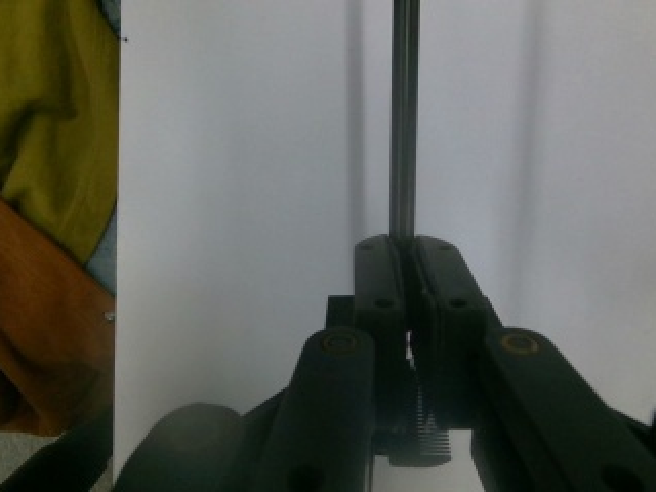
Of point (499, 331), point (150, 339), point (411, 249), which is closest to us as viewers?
point (499, 331)

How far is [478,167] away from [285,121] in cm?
7.5

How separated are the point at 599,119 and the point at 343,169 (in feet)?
0.31

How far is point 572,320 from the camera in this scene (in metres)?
0.16

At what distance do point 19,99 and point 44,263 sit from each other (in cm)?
8.4

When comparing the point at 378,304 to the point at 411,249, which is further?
the point at 411,249

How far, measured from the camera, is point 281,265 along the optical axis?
0.581 feet

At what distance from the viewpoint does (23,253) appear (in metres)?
0.25

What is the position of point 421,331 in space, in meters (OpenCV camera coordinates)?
(0.017, 0.016, 0.082)

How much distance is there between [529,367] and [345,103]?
5.12 inches

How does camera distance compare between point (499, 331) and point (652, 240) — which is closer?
point (499, 331)

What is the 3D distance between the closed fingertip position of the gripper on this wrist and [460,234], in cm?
6.3

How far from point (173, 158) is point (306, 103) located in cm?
5.8

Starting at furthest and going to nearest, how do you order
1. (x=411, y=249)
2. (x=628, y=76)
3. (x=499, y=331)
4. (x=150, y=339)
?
(x=150, y=339)
(x=628, y=76)
(x=411, y=249)
(x=499, y=331)

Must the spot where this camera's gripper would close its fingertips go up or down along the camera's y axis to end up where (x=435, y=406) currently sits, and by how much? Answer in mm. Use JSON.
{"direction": "down", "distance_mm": 22}

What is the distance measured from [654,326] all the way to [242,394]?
0.16 metres

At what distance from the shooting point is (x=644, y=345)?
0.15 m

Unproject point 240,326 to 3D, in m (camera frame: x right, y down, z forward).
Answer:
(-0.034, 0.033, 0.182)

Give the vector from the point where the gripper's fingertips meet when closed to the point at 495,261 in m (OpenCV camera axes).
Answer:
(0.045, 0.000, 0.051)

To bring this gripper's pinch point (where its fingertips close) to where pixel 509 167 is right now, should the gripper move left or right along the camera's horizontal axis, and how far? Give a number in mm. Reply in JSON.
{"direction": "right", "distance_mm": 49}

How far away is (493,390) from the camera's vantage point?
0.210 feet

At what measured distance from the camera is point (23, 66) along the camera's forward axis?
23.0 cm

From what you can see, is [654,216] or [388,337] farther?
[654,216]

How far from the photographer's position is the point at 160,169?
183 millimetres

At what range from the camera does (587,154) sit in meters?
0.15

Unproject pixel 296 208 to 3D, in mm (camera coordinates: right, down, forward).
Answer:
(-12, -15, 174)

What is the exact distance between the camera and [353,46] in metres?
0.17
